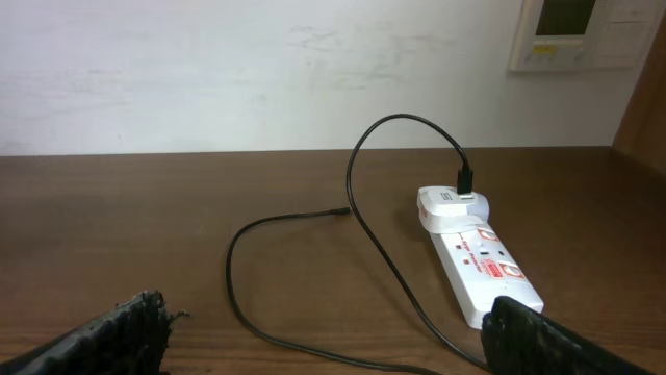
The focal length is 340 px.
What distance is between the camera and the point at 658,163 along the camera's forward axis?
0.563 metres

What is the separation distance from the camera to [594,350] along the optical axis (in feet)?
0.207

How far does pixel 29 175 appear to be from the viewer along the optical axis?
544 millimetres

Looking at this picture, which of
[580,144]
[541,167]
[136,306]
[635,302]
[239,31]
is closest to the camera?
[136,306]

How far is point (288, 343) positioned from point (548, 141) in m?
0.619

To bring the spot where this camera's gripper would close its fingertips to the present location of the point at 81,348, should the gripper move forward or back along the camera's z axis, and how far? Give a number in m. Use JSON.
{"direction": "back", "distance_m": 0.031}

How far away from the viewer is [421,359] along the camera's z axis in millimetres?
264

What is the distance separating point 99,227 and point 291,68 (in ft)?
1.187

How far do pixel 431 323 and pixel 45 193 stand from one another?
1.833 ft

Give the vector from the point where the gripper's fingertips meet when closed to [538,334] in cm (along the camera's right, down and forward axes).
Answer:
(4.6, -0.2, -2.2)

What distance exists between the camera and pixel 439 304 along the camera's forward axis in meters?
0.312

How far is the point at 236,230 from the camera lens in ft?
1.358

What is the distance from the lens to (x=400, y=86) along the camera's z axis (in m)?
0.579

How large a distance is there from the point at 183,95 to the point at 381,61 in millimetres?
337

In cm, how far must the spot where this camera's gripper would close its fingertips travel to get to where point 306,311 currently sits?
22.7

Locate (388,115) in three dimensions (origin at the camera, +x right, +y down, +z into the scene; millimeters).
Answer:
(105, -127, 602)

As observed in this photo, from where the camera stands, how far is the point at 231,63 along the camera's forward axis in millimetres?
549

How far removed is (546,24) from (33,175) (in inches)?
33.93

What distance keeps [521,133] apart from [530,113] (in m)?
0.040

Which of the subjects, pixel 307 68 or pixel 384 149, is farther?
pixel 384 149

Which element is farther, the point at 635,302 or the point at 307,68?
the point at 307,68

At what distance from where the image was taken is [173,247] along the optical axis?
38.6 centimetres

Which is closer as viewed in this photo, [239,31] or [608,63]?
[239,31]

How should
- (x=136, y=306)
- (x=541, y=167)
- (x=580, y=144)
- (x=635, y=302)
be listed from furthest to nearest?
1. (x=580, y=144)
2. (x=541, y=167)
3. (x=635, y=302)
4. (x=136, y=306)

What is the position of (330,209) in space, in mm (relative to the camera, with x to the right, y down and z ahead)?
(1, 31, 448)

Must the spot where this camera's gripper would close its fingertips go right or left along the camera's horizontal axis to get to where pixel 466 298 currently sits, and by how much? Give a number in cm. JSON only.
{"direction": "right", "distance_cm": 12.0}

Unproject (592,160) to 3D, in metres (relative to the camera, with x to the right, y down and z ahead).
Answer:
(0.462, -0.045, 0.588)
